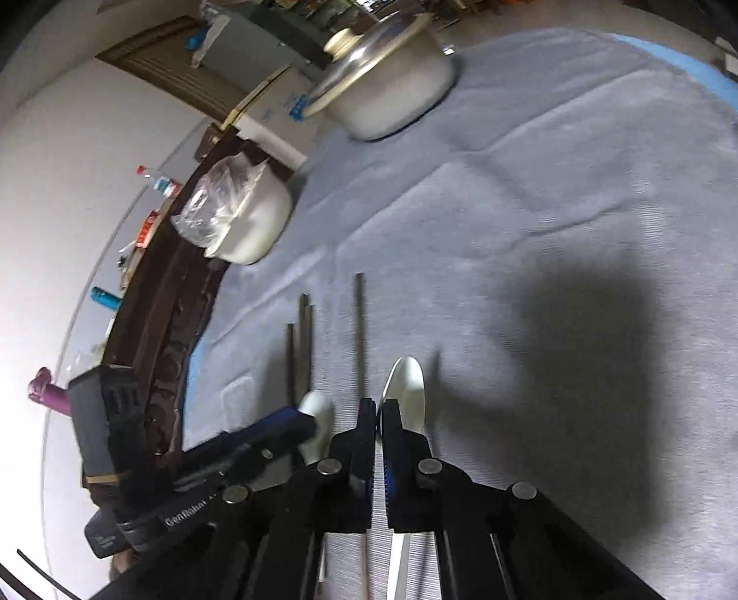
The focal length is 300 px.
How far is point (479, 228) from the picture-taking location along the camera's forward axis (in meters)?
0.179

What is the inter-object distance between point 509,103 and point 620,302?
8.37 inches

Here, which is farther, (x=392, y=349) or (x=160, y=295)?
(x=160, y=295)

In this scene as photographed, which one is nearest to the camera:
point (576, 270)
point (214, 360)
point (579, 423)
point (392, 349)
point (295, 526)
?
point (295, 526)

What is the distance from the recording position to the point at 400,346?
0.606 ft

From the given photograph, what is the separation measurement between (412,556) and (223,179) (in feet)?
1.574

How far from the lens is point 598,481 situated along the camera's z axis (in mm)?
77

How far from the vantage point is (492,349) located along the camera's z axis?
0.140 meters

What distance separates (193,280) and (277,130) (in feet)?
4.285

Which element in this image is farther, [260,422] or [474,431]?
[260,422]

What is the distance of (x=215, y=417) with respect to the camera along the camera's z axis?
359 mm

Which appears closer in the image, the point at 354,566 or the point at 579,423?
the point at 579,423

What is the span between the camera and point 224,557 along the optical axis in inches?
1.84

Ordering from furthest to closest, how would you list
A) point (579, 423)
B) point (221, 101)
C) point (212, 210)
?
point (221, 101), point (212, 210), point (579, 423)

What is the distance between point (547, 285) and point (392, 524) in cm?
12.6

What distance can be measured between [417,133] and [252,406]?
34.5 centimetres

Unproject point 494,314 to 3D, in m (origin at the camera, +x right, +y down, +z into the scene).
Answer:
(0.065, 0.007, 0.148)

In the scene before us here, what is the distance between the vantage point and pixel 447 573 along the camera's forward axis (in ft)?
0.148

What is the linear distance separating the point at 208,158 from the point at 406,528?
892mm

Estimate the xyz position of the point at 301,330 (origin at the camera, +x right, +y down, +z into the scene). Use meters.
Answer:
(-0.064, 0.028, 0.278)

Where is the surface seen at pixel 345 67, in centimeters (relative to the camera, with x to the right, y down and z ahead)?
(-2.7, -26.1, 26.4)

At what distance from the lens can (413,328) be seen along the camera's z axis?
183 mm

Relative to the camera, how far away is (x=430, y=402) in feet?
0.501
